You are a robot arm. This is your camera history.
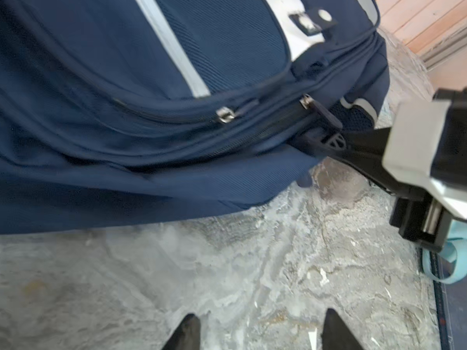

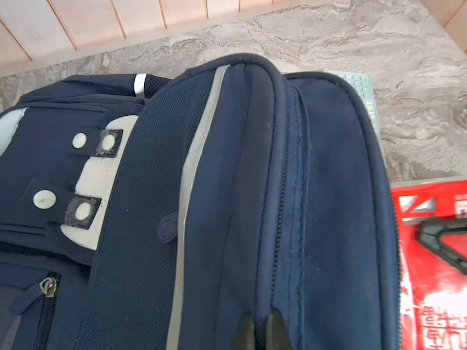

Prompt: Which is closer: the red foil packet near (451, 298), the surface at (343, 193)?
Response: The surface at (343, 193)

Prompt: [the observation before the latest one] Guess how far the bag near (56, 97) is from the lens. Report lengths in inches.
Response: 4.4 inches

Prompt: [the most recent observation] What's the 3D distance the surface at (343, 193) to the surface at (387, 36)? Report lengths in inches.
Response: 19.7 inches

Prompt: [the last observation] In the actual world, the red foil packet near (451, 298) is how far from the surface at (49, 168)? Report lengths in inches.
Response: 15.6 inches

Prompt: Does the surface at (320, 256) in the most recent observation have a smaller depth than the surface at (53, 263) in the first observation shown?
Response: Yep

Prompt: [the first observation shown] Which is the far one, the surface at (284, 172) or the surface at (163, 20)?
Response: The surface at (284, 172)

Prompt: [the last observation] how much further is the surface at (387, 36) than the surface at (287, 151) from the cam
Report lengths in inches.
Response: 14.1 inches

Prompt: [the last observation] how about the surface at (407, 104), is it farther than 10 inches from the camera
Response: Yep

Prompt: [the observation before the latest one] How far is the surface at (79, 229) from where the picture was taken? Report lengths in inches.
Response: 5.9 inches

